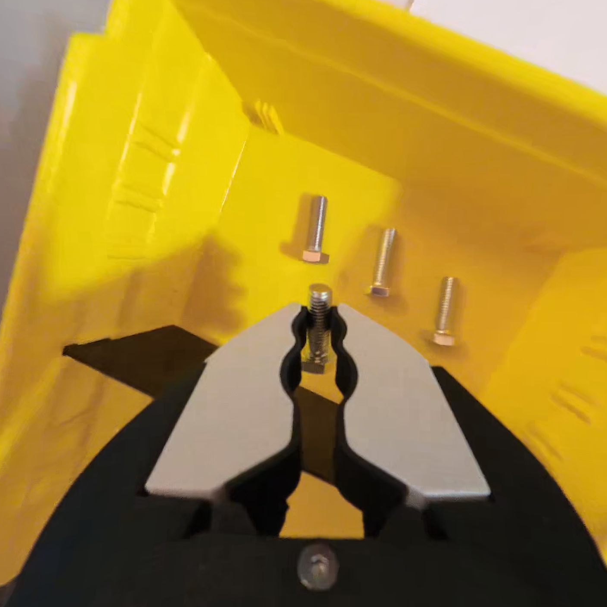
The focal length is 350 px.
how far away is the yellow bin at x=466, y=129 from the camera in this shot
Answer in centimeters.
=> ~12.0 cm
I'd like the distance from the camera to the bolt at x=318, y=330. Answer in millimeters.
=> ~133 mm
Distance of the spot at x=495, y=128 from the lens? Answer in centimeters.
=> ~11.2 cm
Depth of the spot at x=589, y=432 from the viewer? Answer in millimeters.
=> ~119 mm
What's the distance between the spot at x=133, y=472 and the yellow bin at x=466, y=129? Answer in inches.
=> ~5.4 in
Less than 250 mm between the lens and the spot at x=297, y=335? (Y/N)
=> Y
